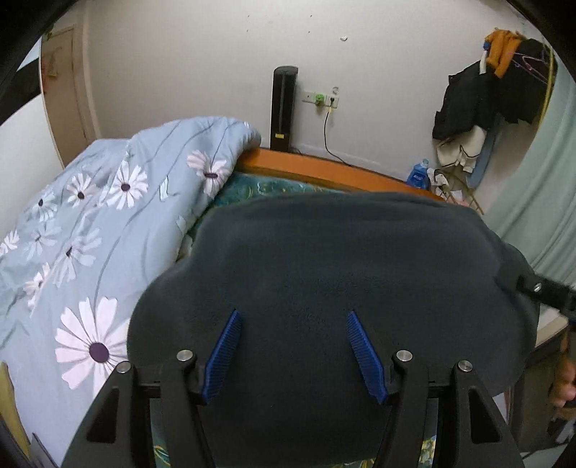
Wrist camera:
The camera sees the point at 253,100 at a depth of 1332 mm.
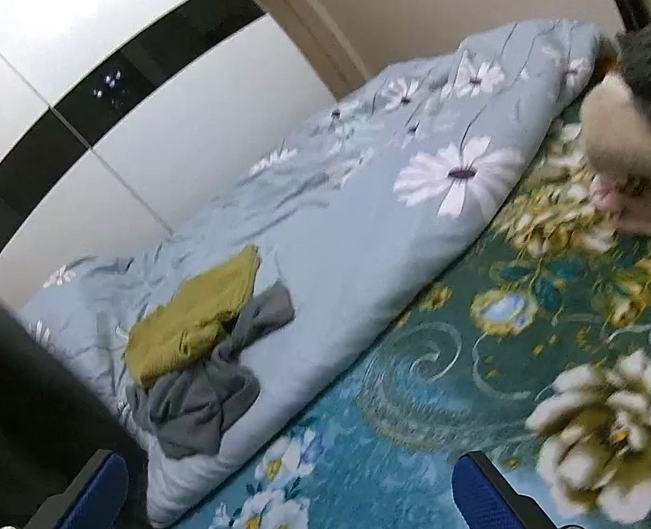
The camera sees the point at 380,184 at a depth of 675 mm.
